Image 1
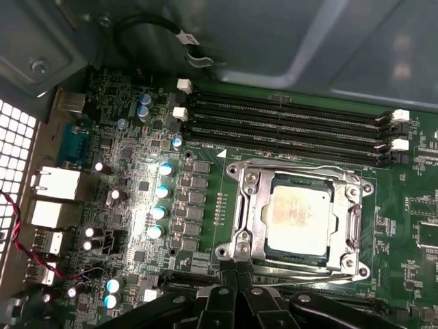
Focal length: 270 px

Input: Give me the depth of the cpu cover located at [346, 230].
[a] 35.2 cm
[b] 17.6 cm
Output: [b] 17.6 cm
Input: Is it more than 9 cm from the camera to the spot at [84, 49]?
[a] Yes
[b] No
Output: [a] Yes
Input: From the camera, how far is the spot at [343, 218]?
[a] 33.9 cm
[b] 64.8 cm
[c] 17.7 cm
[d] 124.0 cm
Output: [c] 17.7 cm
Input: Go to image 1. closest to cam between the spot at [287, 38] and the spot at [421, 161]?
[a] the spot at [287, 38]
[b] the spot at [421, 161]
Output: [a] the spot at [287, 38]
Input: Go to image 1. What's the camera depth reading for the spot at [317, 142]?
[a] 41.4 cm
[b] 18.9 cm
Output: [b] 18.9 cm
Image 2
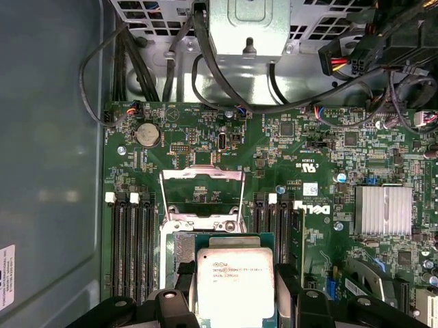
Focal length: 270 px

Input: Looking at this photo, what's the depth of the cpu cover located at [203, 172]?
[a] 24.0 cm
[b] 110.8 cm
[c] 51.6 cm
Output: [a] 24.0 cm
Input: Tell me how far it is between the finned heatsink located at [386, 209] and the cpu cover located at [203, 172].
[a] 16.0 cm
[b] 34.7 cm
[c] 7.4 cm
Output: [a] 16.0 cm
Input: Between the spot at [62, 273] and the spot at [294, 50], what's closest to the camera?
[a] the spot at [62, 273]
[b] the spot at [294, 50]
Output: [a] the spot at [62, 273]
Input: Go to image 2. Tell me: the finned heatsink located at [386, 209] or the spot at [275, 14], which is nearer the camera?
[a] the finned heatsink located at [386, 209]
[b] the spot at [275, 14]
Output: [b] the spot at [275, 14]
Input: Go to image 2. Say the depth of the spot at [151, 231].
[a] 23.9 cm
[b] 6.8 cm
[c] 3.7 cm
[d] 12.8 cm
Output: [a] 23.9 cm
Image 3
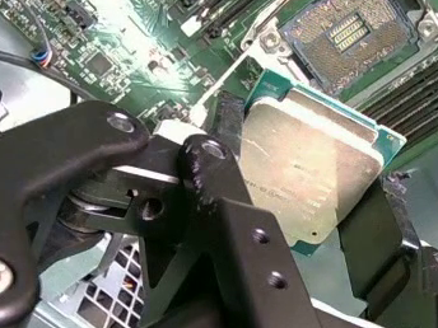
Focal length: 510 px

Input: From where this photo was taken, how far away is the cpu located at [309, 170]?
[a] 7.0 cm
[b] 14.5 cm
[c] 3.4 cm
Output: [b] 14.5 cm
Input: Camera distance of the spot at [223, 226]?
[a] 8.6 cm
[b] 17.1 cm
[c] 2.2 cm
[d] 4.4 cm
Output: [a] 8.6 cm
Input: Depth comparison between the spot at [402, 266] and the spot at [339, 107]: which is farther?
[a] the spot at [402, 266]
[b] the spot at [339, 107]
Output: [b] the spot at [339, 107]
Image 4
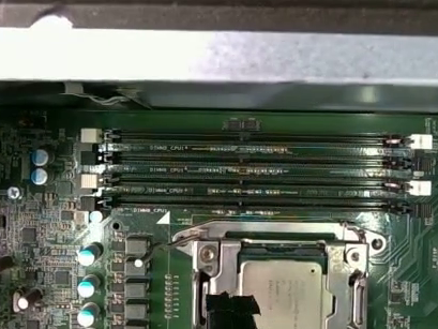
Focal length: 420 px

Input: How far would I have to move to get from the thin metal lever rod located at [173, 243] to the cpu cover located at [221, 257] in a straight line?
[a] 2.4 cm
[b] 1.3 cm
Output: [a] 2.4 cm
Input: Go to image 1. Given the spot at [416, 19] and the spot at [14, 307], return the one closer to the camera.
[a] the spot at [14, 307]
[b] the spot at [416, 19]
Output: [b] the spot at [416, 19]
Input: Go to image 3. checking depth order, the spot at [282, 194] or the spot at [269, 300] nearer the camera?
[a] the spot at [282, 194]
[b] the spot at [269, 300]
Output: [b] the spot at [269, 300]
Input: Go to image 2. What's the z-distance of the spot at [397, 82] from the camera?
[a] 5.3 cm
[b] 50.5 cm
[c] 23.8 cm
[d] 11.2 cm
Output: [c] 23.8 cm
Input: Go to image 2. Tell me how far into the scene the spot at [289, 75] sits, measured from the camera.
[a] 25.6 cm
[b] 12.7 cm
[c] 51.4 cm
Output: [a] 25.6 cm
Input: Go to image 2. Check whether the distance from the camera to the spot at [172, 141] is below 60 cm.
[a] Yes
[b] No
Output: [a] Yes
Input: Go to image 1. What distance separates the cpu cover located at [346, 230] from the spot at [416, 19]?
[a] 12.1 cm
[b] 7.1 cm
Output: [a] 12.1 cm
